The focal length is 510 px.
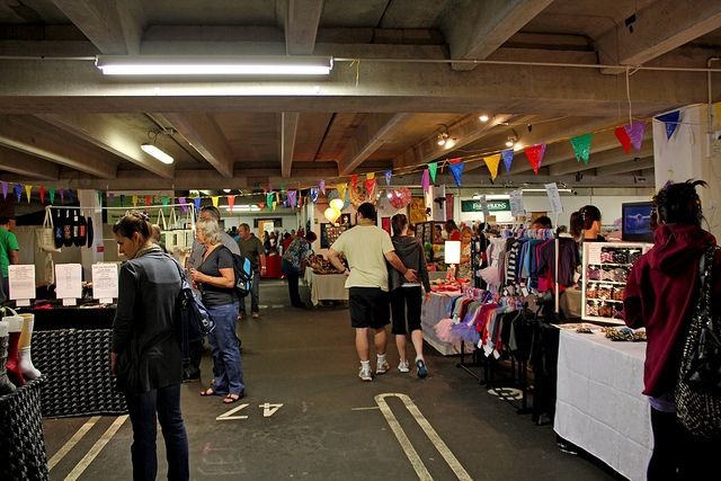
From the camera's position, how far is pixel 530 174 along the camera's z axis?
14531mm

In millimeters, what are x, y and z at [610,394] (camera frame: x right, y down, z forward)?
(1399, 865, 2848)

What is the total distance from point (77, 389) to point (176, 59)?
2.80 m

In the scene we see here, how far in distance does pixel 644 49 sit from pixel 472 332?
9.80 feet

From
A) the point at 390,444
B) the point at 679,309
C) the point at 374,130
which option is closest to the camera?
the point at 679,309

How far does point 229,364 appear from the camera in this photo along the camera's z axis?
14.7 ft

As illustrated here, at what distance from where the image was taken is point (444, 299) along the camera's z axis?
5859 mm

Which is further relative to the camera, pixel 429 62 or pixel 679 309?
pixel 429 62

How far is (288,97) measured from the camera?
15.8 feet

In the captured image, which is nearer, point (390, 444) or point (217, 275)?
point (390, 444)

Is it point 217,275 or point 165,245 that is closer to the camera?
point 217,275

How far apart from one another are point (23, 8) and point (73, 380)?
121 inches

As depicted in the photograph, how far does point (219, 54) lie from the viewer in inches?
176

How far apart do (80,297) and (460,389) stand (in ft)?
11.4

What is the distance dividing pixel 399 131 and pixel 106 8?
6.08m

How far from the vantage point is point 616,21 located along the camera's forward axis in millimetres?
4785

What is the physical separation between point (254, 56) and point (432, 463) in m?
3.39

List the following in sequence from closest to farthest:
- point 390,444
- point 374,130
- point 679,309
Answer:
1. point 679,309
2. point 390,444
3. point 374,130

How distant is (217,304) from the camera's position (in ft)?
14.4

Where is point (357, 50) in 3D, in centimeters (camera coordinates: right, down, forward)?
(-3, -178, 474)

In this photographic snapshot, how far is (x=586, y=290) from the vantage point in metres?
3.60

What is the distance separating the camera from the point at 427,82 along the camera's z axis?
489 cm

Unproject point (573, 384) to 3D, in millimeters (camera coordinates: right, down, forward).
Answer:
(1344, 908, 3197)
